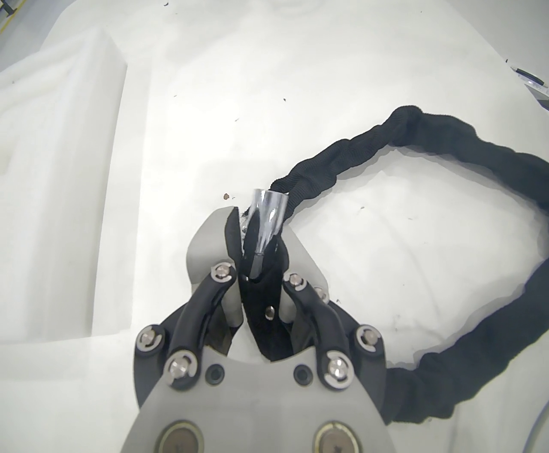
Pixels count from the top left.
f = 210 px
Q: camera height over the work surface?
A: 0.131 m
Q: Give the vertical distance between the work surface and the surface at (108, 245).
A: 0.000 m
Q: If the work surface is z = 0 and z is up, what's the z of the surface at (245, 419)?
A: 0.070 m
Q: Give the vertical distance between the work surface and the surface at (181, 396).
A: 0.069 m
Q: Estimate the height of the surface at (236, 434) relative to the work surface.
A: 0.072 m
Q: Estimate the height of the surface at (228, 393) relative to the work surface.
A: 0.067 m
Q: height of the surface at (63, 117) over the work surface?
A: 0.034 m
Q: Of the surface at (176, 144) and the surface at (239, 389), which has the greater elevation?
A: the surface at (239, 389)
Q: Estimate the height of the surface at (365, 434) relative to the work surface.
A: 0.068 m
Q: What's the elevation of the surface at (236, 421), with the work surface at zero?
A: 0.071 m
